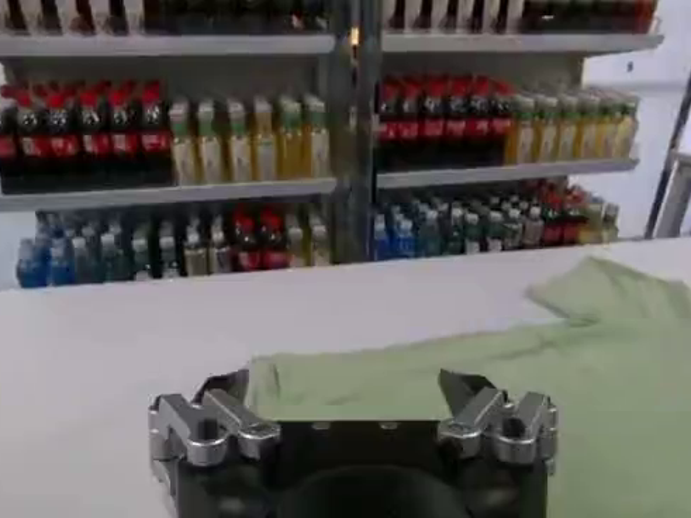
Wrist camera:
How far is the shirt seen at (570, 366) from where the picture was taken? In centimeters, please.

42.9 cm, roughly.

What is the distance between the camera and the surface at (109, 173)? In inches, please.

I'd estimate 46.3 in.

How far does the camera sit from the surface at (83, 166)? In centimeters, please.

Somewhere near 114.8 cm.

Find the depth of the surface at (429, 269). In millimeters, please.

Around 615 mm.

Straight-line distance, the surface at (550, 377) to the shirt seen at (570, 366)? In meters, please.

About 0.029 m, straight-line.

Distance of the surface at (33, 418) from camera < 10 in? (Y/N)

N

